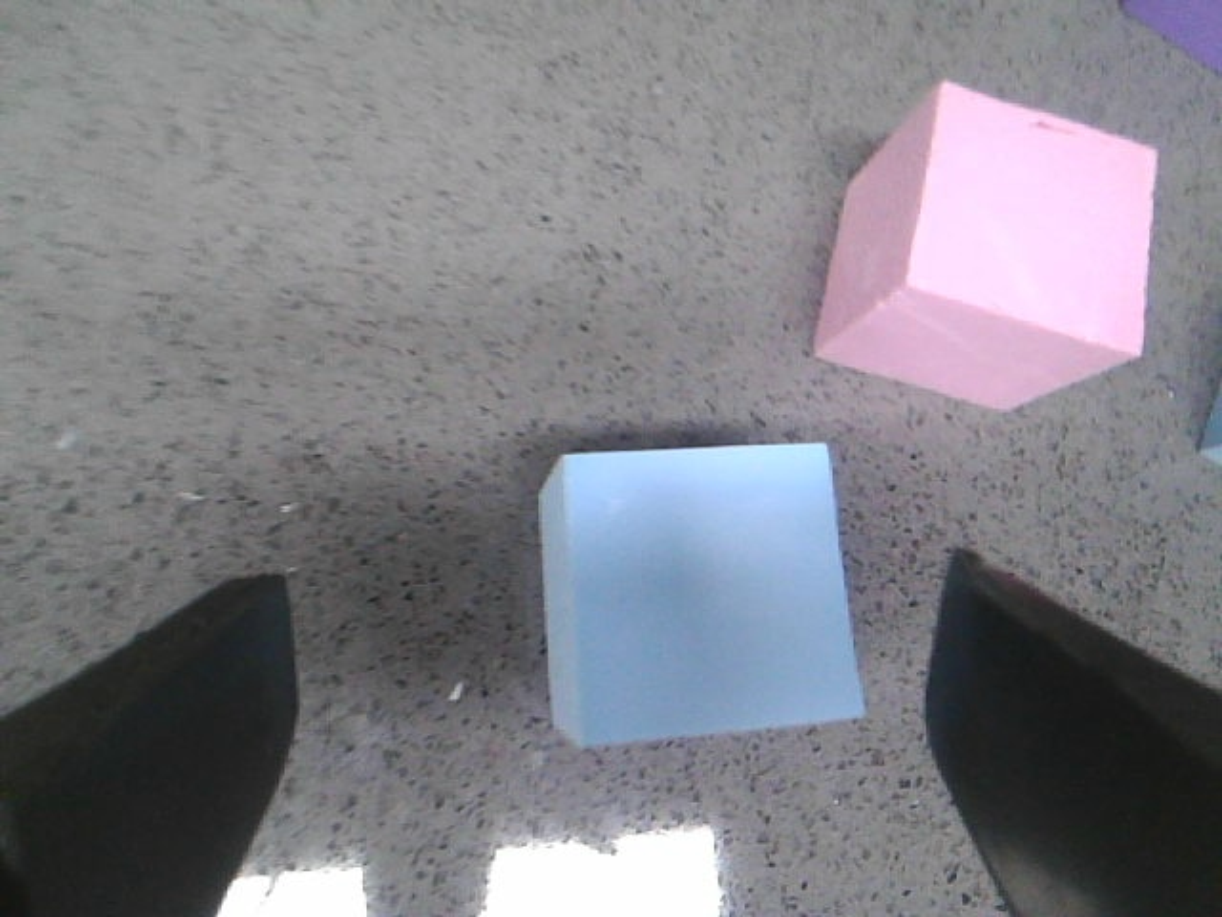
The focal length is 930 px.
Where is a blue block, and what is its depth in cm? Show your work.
Location: (694, 574)
Endpoints: (684, 450), (709, 732)
Size in the image = √((709 − 684)² + (732 − 450)²) = 283 px
True size ≈ 5.9 cm
Distance from the camera = focal length × true size / size in the image = 930 × 5.9 / 283 = 19.4 cm
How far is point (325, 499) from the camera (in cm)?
25.0
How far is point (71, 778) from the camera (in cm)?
6.4
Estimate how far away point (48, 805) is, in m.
0.061
